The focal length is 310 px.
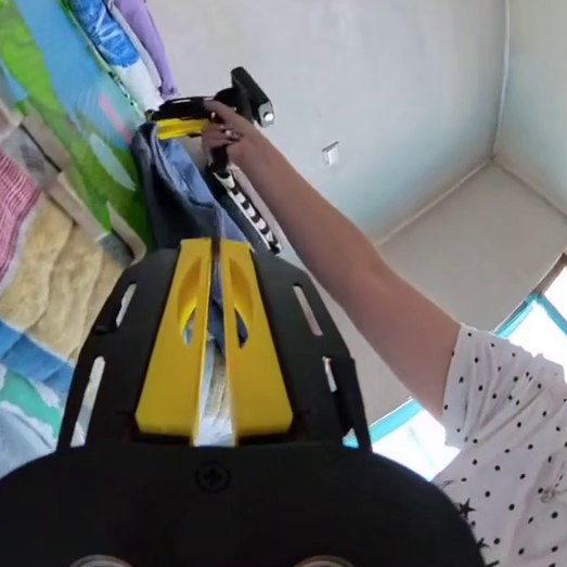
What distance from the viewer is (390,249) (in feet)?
7.826

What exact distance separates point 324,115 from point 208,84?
2.028 ft

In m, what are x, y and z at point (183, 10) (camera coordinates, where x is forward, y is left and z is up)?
(0.744, 0.309, 0.949)

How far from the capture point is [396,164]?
187.7 cm

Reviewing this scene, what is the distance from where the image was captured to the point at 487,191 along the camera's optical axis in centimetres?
233.5

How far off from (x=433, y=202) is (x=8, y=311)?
9.258 ft

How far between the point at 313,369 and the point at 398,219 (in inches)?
99.14

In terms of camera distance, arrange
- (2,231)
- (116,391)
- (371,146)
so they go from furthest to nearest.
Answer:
(371,146)
(2,231)
(116,391)

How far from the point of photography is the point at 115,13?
45.3 centimetres

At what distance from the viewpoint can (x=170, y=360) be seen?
0.074 metres

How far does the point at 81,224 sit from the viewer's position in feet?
0.484

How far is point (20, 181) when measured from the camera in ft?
0.359

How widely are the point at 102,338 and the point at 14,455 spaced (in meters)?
0.116

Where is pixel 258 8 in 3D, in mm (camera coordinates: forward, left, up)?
(848, 44, 1026)

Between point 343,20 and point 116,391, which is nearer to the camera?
point 116,391

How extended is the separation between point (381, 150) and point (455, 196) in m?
1.144

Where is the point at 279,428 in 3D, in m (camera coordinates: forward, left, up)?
(0.067, 0.000, -0.033)

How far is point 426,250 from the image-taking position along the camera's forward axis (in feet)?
7.497

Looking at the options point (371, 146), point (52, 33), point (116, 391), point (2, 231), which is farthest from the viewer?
point (371, 146)

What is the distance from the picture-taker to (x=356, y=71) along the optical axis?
124.6 centimetres

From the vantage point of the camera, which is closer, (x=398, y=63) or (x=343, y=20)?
(x=343, y=20)

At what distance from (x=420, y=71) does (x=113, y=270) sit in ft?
6.331
